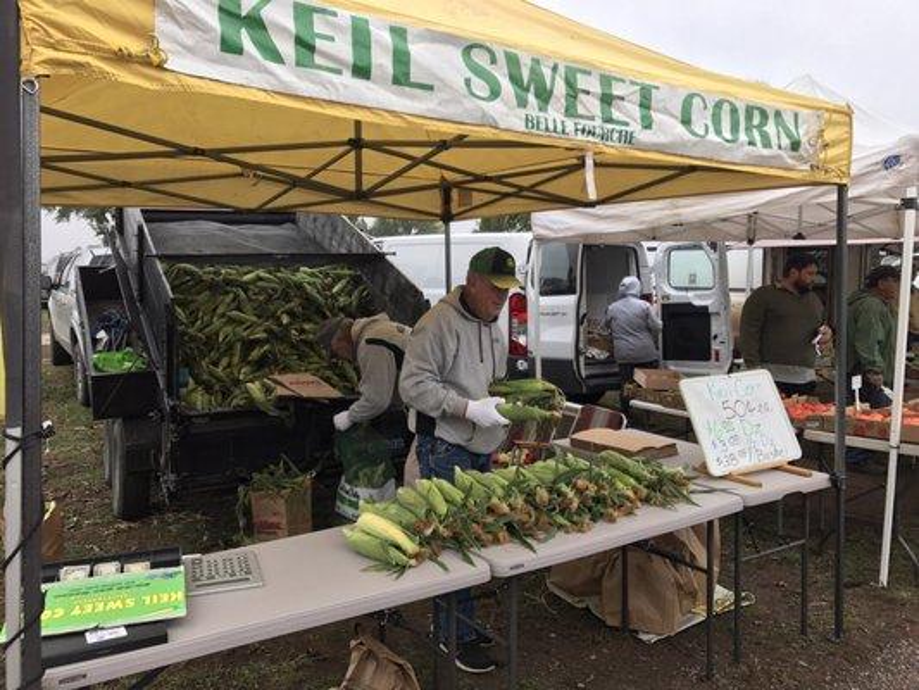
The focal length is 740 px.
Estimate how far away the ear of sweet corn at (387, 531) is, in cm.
247.5
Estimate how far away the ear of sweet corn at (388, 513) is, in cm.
263.7
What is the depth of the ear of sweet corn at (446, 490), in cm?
275.2
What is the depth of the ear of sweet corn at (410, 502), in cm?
271.5
